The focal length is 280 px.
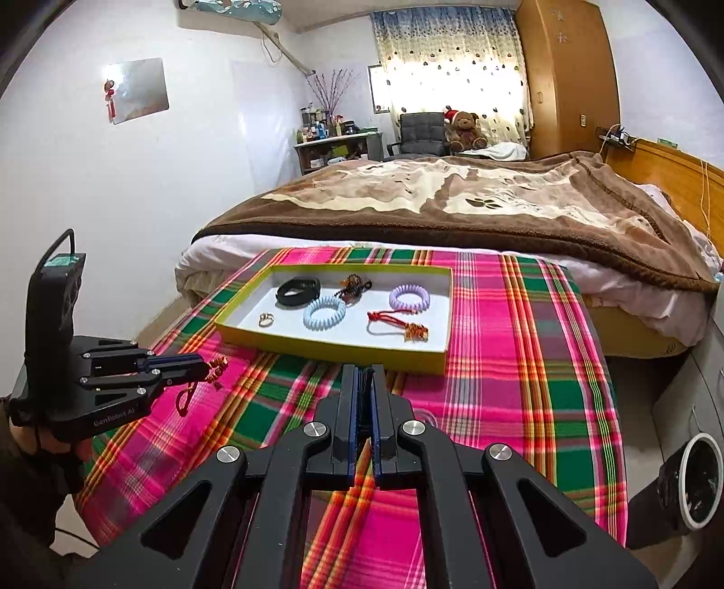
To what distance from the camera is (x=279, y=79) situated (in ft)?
6.11

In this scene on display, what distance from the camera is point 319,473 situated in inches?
2.49

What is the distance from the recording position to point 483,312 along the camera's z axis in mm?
315

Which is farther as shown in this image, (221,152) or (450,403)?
(221,152)

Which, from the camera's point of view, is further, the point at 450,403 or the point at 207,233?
the point at 207,233

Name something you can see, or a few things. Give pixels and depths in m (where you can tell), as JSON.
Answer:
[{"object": "black cord", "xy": [363, 394]}, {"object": "brown blanket", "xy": [452, 204], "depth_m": 0.852}, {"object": "red cord", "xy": [216, 364]}, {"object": "plaid cloth", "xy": [520, 363], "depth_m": 0.243}]

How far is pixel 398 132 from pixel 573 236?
2390 mm

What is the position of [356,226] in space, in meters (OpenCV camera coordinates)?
(-0.009, -0.184, 0.641)

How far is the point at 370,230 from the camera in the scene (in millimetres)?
627

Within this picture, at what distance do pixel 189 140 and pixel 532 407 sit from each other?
76.05 inches

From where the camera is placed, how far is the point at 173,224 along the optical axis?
51.15 inches

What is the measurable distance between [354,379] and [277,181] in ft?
7.97

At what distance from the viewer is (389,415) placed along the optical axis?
84mm

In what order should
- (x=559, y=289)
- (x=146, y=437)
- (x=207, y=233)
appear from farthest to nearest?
(x=207, y=233) > (x=559, y=289) > (x=146, y=437)

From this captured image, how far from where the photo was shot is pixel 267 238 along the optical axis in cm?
72.5

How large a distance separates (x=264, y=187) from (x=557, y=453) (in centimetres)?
233.2

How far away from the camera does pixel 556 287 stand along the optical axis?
1.053 ft

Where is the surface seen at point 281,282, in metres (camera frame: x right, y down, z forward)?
(-0.126, -0.034, 0.436)
